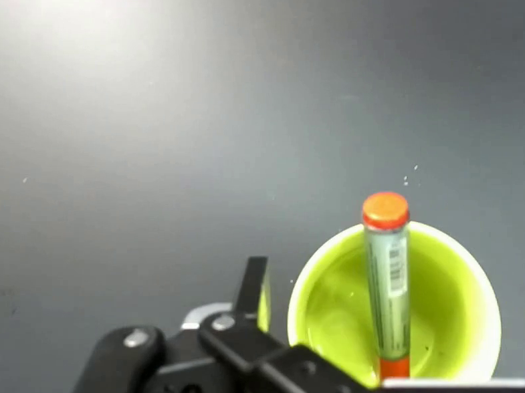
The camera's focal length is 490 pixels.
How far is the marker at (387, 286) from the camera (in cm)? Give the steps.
Physical span ≈ 1.6 cm
Opposite edges: (369, 286), (409, 286)
Span in the image = 409 − 369 = 40 px
Depth = focal length × physical span / span in the image = 490 × 1.6 / 40 = 19.6 cm
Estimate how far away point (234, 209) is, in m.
0.310
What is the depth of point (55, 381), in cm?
28.6
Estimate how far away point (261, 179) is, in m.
0.315
